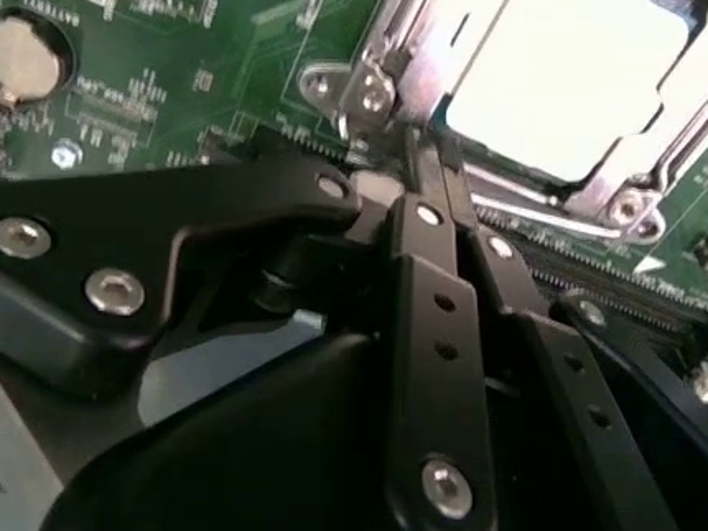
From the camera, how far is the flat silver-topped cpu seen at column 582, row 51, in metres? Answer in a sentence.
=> The camera is separated from the flat silver-topped cpu seen at column 582, row 51 by 0.134 m.
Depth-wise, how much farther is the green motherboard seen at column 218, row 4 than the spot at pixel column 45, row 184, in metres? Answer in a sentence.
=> The front-to-back separation from the spot at pixel column 45, row 184 back to the green motherboard seen at column 218, row 4 is 0.059 m.
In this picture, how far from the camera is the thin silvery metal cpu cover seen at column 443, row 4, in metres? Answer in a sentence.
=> The photo places the thin silvery metal cpu cover seen at column 443, row 4 at a depth of 0.131 m.
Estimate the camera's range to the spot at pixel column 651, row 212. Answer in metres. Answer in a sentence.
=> The camera sees the spot at pixel column 651, row 212 at a depth of 0.165 m.
